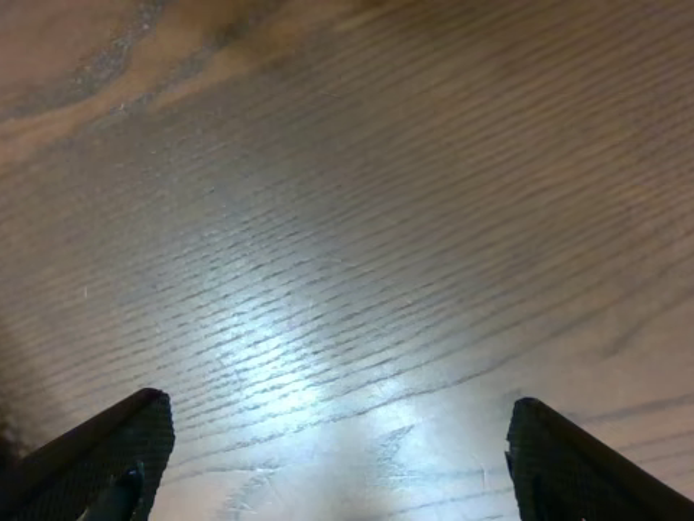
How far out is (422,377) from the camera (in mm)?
226

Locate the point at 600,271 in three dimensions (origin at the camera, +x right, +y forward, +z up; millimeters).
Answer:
(113, 211, -5)

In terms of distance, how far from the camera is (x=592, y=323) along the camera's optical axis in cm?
22.0

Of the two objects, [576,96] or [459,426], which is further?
[459,426]

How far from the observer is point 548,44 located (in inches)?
6.98

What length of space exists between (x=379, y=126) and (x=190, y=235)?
9.0 centimetres

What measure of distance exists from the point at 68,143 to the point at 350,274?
0.410 feet

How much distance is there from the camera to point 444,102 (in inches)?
7.19

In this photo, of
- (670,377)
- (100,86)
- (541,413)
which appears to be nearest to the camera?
(541,413)

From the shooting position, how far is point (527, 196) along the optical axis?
197 millimetres

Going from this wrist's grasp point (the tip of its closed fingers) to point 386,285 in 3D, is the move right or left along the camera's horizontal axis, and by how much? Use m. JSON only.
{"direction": "right", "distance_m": 0.020}

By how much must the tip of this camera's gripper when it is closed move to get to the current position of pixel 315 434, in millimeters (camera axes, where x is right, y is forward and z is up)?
(-13, 140, -53)

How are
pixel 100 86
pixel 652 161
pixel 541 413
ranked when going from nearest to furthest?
pixel 541 413
pixel 100 86
pixel 652 161

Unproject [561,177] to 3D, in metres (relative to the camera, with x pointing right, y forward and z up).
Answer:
(0.089, 0.195, 0.034)

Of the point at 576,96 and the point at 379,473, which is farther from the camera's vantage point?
the point at 379,473

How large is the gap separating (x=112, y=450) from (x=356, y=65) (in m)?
0.152

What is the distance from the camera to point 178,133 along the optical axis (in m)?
0.181

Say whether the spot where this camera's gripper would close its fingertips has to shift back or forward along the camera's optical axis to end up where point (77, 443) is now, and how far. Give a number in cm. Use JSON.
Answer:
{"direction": "back", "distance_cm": 2.9}

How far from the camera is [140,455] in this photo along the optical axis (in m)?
0.082

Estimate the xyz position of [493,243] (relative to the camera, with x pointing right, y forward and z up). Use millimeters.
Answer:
(63, 204, 7)

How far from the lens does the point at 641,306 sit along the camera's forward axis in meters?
0.218

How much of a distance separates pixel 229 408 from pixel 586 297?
0.576 feet

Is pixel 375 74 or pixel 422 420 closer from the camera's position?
pixel 375 74

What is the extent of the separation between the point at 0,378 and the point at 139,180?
4.77 inches

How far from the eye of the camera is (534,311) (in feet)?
0.709

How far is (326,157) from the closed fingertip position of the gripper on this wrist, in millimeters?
120
